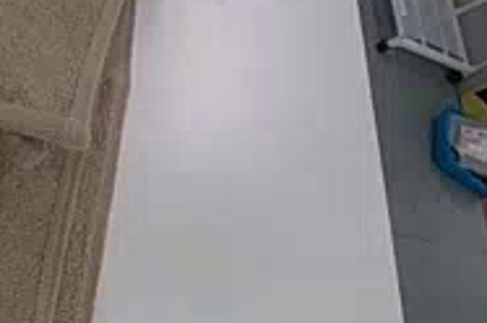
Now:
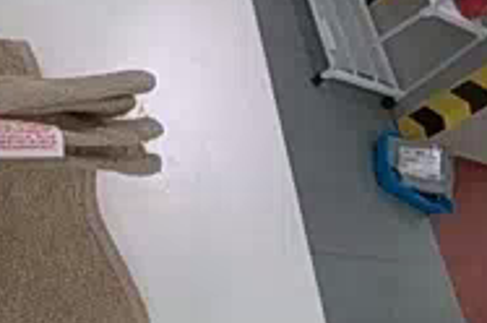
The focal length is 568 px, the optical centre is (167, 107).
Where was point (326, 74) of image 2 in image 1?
[393, 42]
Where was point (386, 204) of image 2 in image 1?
[439, 184]
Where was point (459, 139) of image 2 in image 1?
out of view
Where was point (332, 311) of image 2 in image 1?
hidden
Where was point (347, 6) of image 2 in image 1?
out of view
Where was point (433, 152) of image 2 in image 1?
out of view
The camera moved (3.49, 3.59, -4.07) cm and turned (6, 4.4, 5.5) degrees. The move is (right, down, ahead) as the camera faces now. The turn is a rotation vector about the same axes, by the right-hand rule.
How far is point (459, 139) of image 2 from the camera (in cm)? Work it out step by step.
In image 1: out of view, so can't triangulate
Depth by eye ≈ 222.1 cm
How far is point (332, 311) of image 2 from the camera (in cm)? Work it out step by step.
In image 1: hidden, so can't triangulate
Depth by eye ≈ 152.2 cm
